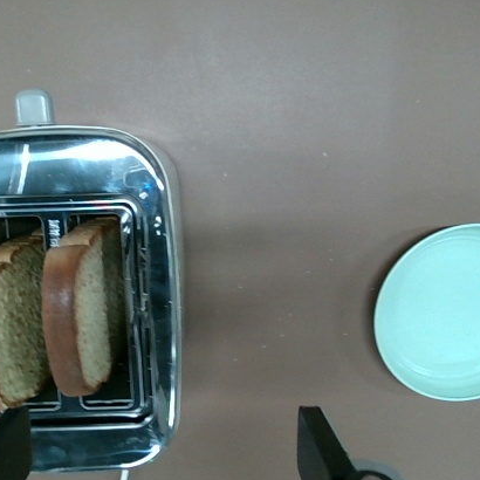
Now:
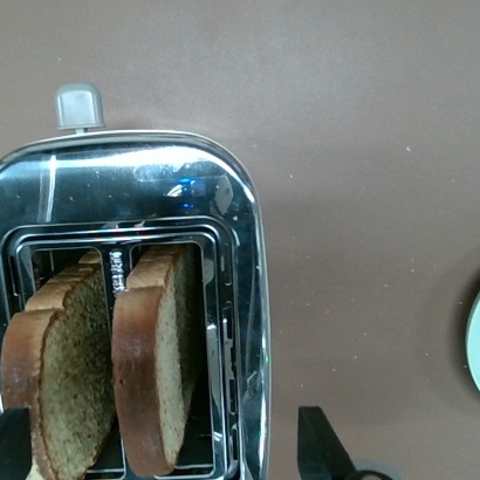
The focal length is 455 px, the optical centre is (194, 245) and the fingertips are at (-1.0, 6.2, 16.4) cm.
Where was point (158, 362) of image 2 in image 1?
[79, 301]
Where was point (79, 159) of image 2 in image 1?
[26, 147]
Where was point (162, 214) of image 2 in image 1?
[90, 191]
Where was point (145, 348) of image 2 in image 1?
[68, 288]
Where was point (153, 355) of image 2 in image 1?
[74, 294]
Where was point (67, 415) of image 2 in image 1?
[10, 346]
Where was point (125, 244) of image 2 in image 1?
[61, 213]
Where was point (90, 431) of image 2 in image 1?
[33, 368]
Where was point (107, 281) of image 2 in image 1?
[46, 242]
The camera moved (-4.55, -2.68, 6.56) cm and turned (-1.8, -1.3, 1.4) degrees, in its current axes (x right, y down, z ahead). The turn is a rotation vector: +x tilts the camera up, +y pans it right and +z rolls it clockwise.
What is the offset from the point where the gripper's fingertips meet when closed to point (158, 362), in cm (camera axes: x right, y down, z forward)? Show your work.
In image 1: (79, 301)
Lens distortion: small
With the camera's turn undone = (79, 301) rotated by (1.8, 1.3, -1.4) degrees = (92, 289)
Disparity in y = 289 - 362 = -73 px
Pixels from centre = 289 - 245 = 44 px
Depth = (focal length * move down - pixels from centre * move ahead) / disparity = (455 * (-2.68) - 44 * 6.56) / (-73) = (-1219.4 - 288.64) / (-73) = -1508.04 / (-73) = 20.7 cm
Right of the camera = (x - centre x) * depth / focal length = (158 - 194) * 20.7 / 455 = -1.6 cm
Down from the camera = (y - centre y) * depth / focal length = (362 - 245) * 20.7 / 455 = 5.3 cm
From the fingertips = (right, down, depth) - fingertips = (-1.6, 5.3, 20.7) - (-1.0, 6.2, 16.4) = (-0.6, -0.9, 4.3) cm
Between the fingers? no
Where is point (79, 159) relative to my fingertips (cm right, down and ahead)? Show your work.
In image 1: (26, 147)
Lens distortion: small
With the camera's turn undone = (26, 147) rotated by (1.8, 1.3, -1.4) degrees = (34, 137)
Disparity in x = 34 - 79 = -45 px
Pixels from centre = 34 - 194 = -160 px
Depth = (focal length * move right - pixels from centre * move ahead) / disparity = (455 * (-4.55) - (-160) * 6.56) / (-45) = (-2070.25 - (-1049.6)) / (-45) = -1020.65 / (-45) = 22.7 cm
Right of the camera = (x - centre x) * depth / focal length = (79 - 194) * 22.7 / 455 = -5.7 cm
Down from the camera = (y - centre y) * depth / focal length = (159 - 245) * 22.7 / 455 = -4.3 cm
From the fingertips = (right, down, depth) - fingertips = (-5.7, -4.3, 22.7) - (-1.0, 6.2, 16.4) = (-4.7, -10.5, 6.3) cm
Between the fingers? no
